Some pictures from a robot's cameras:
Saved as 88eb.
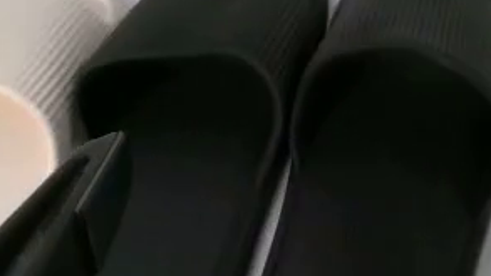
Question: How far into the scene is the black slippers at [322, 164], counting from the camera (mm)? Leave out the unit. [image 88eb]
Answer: 254

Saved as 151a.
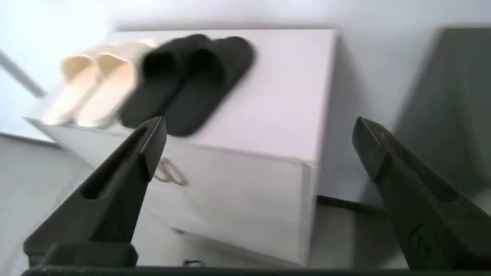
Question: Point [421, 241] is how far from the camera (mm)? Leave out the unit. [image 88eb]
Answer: 231

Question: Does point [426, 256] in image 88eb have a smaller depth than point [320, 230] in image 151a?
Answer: Yes

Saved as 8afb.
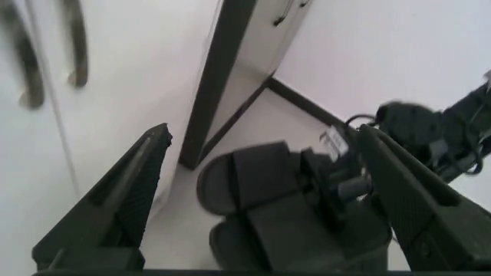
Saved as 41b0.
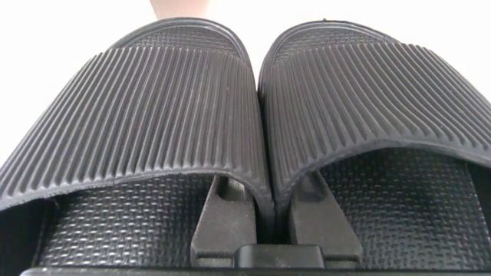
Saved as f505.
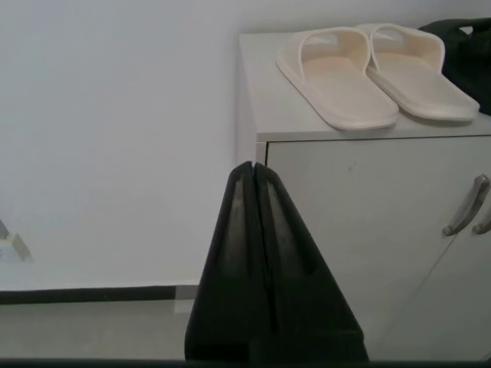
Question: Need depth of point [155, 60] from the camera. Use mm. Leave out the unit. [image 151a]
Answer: 456

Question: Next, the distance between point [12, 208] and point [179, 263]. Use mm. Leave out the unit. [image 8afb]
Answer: 624

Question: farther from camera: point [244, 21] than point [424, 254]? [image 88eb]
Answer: Yes

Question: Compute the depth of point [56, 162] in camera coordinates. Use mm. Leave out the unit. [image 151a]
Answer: 1282

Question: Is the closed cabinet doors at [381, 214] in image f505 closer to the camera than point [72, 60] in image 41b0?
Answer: No

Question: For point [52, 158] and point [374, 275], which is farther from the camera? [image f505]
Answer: point [52, 158]

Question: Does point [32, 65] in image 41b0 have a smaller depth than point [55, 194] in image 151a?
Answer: Yes

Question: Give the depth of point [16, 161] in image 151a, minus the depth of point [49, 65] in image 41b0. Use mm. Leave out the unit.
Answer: 977

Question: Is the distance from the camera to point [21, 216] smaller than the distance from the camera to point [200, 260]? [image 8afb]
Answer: Yes

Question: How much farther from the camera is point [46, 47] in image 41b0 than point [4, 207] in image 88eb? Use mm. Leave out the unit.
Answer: 64

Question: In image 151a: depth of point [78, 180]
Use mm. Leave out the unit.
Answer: 1223

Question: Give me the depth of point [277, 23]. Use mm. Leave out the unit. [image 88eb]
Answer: 278

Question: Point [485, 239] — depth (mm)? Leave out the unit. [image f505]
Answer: 455

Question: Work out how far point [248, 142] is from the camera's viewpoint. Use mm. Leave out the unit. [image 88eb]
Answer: 264

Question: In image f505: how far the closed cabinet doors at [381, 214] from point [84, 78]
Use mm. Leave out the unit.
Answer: 508

